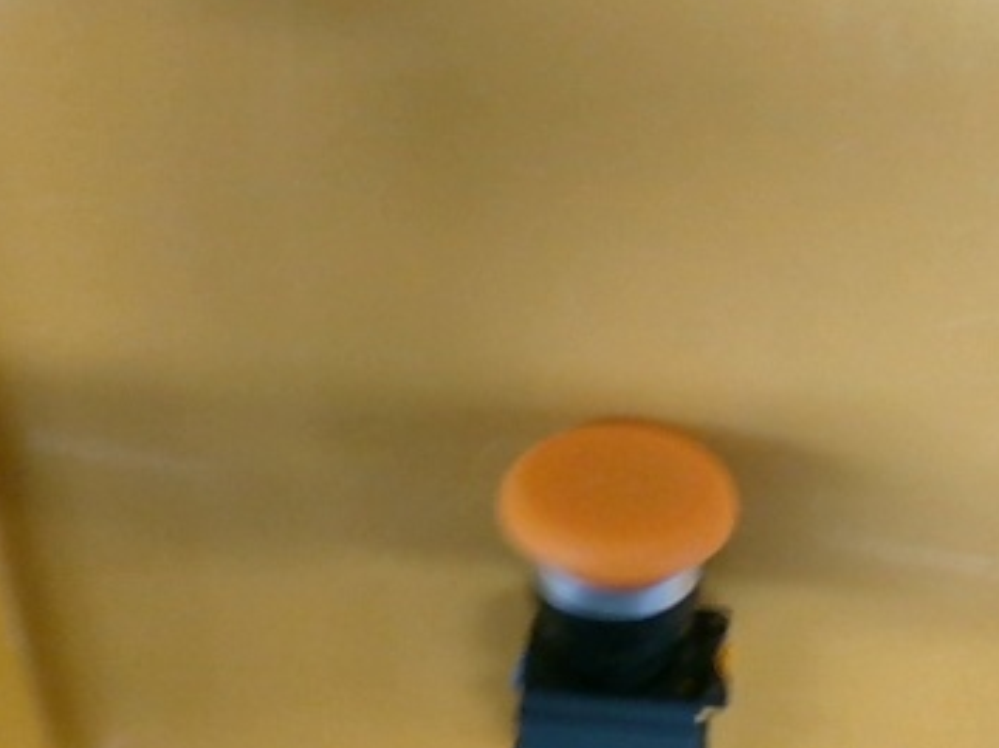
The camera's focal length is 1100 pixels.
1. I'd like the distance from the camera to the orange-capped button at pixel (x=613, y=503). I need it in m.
It's 0.179 m away.
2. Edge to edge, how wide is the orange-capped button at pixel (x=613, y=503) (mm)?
Approximately 39 mm.
